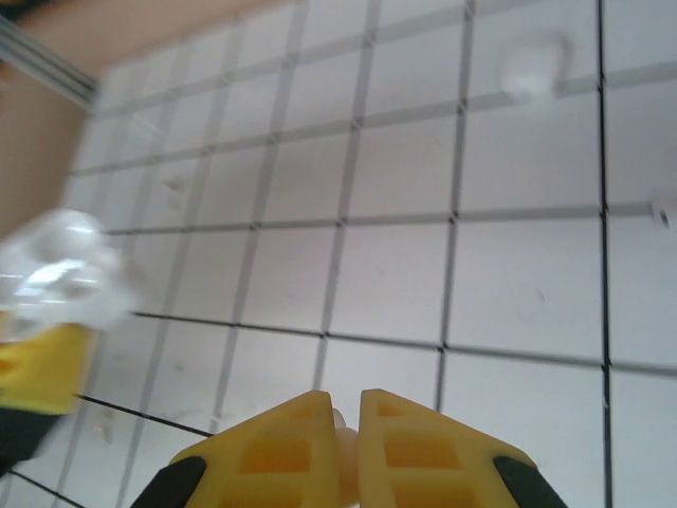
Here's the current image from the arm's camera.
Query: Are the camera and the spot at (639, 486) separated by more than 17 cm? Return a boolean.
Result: true
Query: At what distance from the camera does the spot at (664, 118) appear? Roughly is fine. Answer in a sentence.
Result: In camera coordinates, the spot at (664, 118) has a depth of 27 cm.
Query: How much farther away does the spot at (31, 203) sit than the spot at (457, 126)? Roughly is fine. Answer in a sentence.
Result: Measured from the camera, the spot at (31, 203) sits behind the spot at (457, 126) by 32 cm.
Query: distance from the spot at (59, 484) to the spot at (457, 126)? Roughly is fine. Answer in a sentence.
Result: The direct distance between the spot at (59, 484) and the spot at (457, 126) works out to 55 cm.
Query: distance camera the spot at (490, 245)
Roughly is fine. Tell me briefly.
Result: The spot at (490, 245) sits 30 cm from the camera.
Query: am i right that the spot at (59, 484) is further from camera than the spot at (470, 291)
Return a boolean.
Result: true
